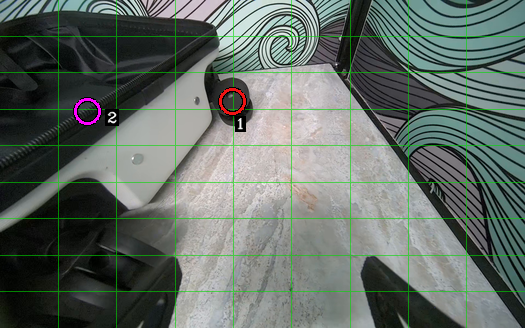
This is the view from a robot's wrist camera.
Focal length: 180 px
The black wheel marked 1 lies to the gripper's left.
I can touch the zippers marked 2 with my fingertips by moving thirteen centimetres left, six centimetres up and seven centimetres forward.
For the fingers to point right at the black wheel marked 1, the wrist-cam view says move up.
